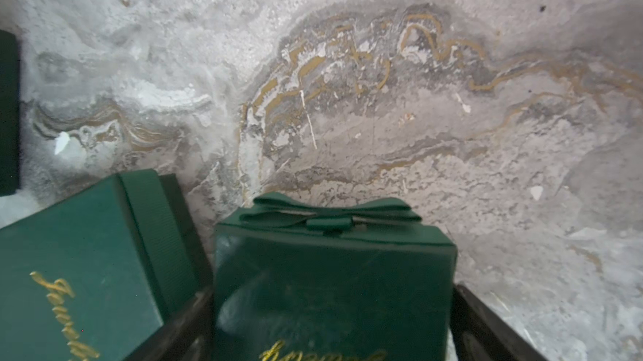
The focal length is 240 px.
Which vertical way does the arm shift, in its camera's picture, to aim straight at the small white scrap near <62, 140>? Tell me briefly.
Up, in its own frame.
wrist cam: the green box near <103, 262> above or below the jaws' center line, how far
Measure in centimeters. Tell me briefly.
Around 1.3 cm up, I think.
Would the hand remain short of the small white scrap near <62, 140> following a 2.8 cm forward move along its axis?
Yes
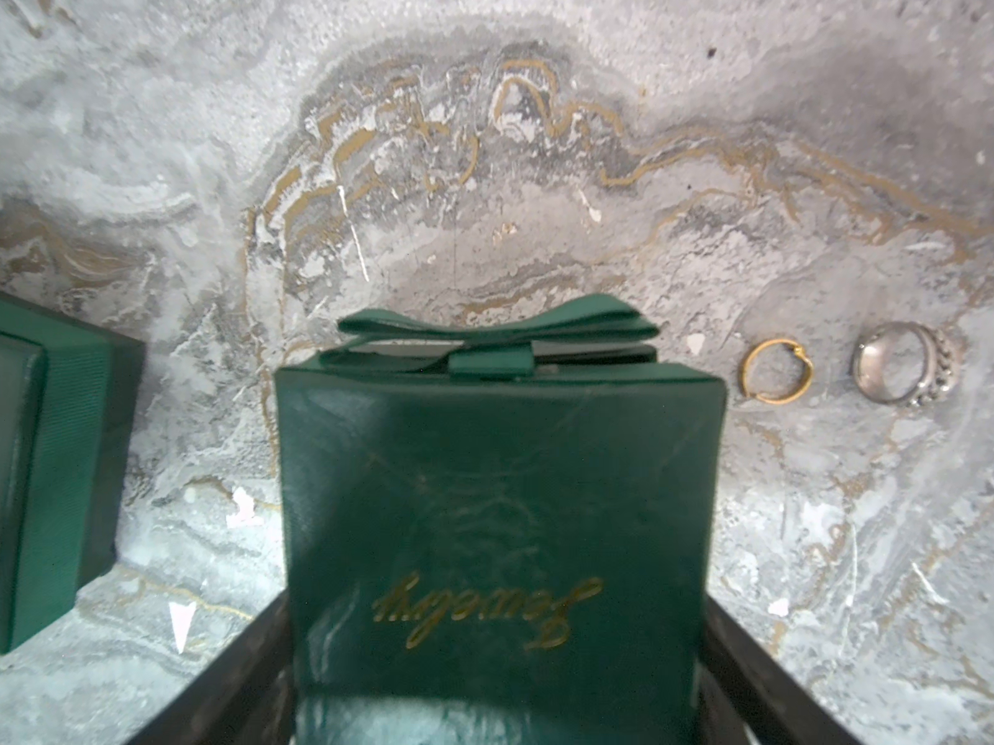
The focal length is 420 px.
Which vertical way does the arm shift, in its camera's picture, to aim straight at the green lift-off lid box near <28, 376>? Tell me briefly.
Up, in its own frame.
Would the hand remain short of the green lift-off lid box near <28, 376> following a 1 cm forward move along its axis?
Yes
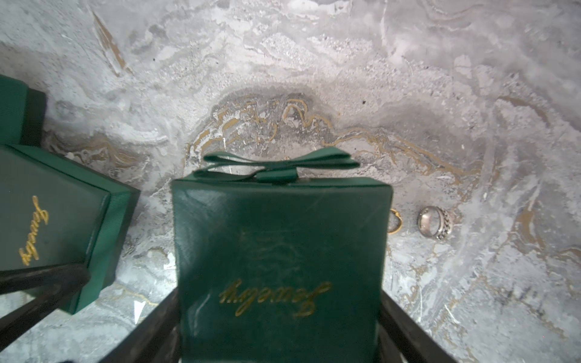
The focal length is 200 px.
Which vertical way does the arm shift, in its camera's picture, to aim straight at the green box near <67, 209>? Tell me briefly.
Up, in its own frame.
Would the hand remain short of the green box near <67, 209> following a 3.5 cm forward move along its axis?
Yes
